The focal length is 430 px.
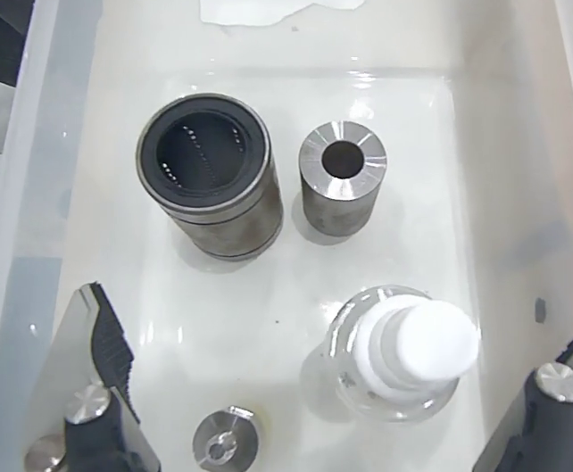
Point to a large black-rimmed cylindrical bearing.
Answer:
(209, 181)

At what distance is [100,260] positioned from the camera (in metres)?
0.23

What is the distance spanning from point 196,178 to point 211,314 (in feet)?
0.22

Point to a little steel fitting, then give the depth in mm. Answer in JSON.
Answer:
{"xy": [223, 440], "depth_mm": 159}

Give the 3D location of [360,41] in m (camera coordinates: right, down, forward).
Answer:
(0.039, -0.107, 0.234)

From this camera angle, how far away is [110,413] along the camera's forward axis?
8.3 centimetres

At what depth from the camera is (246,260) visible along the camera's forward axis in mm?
228

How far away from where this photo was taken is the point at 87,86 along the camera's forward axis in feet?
0.62

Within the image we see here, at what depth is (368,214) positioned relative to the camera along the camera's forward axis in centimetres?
21.4

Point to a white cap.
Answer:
(412, 351)

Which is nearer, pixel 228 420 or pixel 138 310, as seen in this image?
pixel 228 420

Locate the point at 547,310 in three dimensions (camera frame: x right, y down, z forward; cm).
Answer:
(9.9, 2.8, 15.0)

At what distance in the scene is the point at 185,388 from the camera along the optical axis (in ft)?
0.69

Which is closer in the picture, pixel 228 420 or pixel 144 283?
pixel 228 420

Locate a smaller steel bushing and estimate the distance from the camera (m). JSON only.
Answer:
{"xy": [342, 178], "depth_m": 0.197}

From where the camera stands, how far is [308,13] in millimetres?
219

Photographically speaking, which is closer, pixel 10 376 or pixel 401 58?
pixel 10 376

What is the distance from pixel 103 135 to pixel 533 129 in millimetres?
219

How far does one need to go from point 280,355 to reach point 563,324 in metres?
0.13

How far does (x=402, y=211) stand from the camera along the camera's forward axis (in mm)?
229

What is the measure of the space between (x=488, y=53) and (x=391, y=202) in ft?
0.30
